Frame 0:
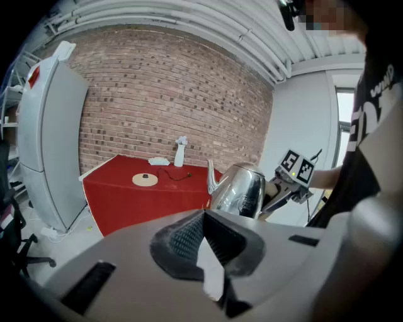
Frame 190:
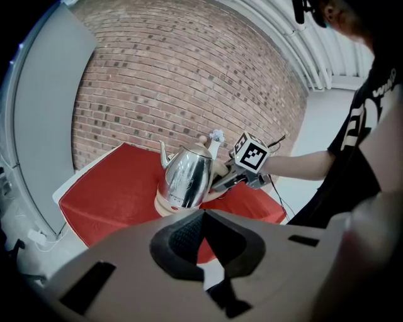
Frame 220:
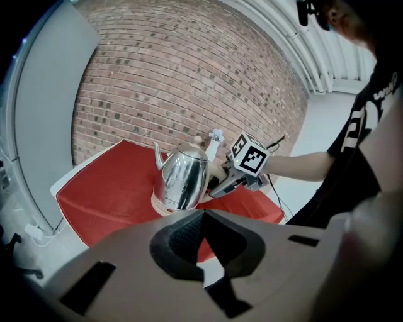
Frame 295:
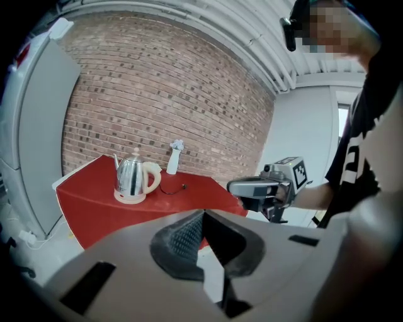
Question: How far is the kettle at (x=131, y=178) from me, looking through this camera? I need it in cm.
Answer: 34.2

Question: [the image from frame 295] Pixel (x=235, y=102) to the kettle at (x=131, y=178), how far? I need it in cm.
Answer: 133.9

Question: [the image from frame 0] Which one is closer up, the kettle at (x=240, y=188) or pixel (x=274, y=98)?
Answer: kettle at (x=240, y=188)

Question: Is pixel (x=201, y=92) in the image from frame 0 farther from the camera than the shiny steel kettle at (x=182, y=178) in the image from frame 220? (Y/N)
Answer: Y

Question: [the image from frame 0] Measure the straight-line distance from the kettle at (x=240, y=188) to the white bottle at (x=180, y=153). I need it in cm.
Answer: 87.6

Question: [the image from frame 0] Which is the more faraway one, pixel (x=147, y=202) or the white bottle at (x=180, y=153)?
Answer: white bottle at (x=180, y=153)

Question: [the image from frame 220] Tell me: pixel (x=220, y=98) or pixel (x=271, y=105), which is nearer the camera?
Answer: pixel (x=220, y=98)

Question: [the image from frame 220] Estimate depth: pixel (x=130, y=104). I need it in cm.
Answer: 53.2

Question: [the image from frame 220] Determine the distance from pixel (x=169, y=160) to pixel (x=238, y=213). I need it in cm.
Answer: 38.1

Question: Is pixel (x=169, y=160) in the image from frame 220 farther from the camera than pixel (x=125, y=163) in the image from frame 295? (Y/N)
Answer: N

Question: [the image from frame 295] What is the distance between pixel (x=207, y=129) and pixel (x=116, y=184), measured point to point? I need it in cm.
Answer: 94.6

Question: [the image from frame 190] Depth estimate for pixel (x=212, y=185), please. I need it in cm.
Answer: 29.3

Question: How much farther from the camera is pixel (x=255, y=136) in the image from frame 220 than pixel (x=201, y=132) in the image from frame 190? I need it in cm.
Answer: 17.1

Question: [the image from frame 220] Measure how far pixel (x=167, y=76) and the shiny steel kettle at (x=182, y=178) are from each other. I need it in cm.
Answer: 74.7

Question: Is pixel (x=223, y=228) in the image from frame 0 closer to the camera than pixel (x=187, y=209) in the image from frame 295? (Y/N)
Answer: Y

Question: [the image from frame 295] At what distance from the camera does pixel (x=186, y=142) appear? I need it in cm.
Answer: 97.9

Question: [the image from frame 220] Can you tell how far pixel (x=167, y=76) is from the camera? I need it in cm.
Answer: 52.8

